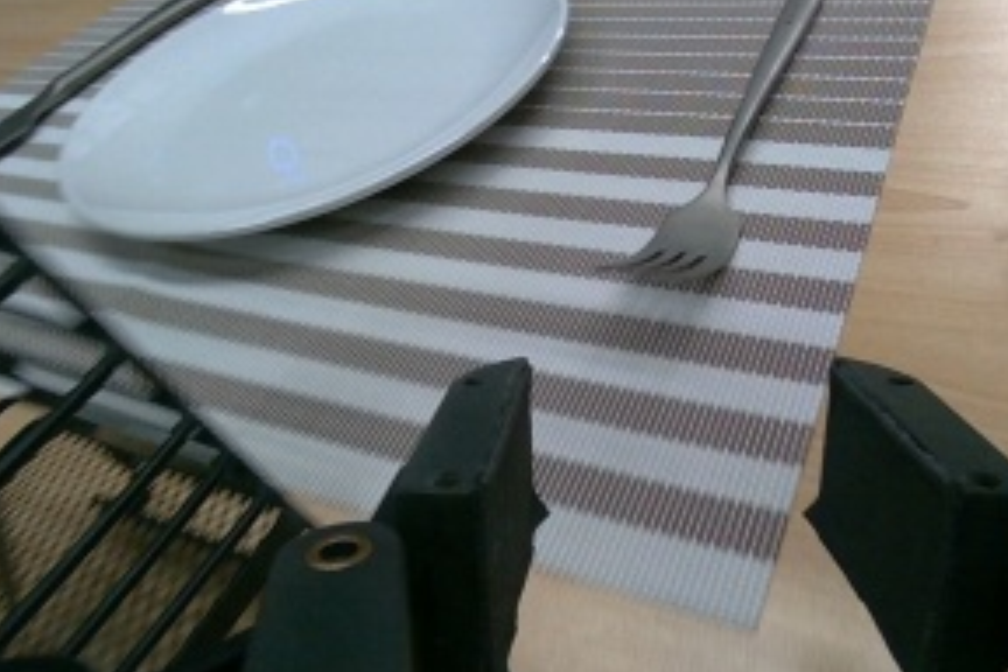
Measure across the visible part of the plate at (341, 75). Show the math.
Real size ≈ 19.6 cm
Edge pixels: (62, 183), (565, 0)
Size in the image = √((565 - 62)² + (183 - 0)²) = 535 px
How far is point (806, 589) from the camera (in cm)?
14.6
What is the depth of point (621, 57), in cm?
28.5
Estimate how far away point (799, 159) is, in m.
0.227
